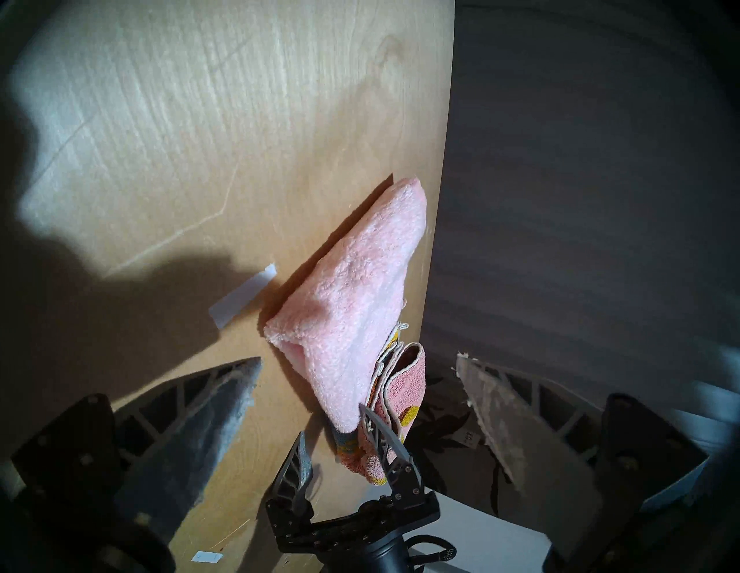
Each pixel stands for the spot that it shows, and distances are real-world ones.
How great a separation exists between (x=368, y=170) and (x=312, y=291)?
11.3 centimetres

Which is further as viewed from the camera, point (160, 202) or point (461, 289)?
point (461, 289)

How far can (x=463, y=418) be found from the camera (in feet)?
4.238

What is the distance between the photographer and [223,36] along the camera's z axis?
87 millimetres

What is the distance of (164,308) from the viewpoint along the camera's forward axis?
0.106 metres

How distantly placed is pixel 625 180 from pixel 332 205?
93.9 cm

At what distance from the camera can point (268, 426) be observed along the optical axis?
0.655 ft

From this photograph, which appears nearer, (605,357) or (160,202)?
(160,202)

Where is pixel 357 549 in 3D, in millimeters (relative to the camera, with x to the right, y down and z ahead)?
(-6, 200, 181)

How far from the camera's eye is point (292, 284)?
0.176m

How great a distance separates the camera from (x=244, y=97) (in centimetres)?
10.7

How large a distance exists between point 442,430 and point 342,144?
1448 mm

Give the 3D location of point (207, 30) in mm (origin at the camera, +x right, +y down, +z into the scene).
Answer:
(-57, -92, 81)

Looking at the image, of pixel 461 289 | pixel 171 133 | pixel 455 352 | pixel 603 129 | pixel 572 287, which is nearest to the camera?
pixel 171 133

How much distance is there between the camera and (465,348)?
1.318 m

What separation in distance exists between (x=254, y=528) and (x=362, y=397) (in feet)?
0.541

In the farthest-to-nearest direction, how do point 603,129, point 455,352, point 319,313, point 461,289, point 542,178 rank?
point 455,352
point 461,289
point 542,178
point 603,129
point 319,313

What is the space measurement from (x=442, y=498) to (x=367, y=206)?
1.060m

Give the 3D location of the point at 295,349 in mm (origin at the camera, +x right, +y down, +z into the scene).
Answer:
(-41, 38, 162)

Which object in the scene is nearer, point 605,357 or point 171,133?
point 171,133

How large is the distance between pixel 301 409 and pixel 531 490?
8.22 inches

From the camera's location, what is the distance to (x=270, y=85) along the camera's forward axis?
0.379 ft

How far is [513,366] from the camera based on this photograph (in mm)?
1244
